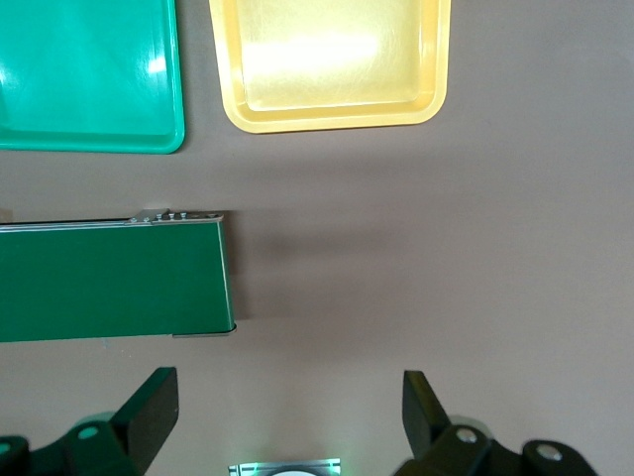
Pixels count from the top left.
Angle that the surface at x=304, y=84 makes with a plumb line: 89 degrees
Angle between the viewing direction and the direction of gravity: 19 degrees
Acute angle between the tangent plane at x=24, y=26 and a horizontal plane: 0 degrees
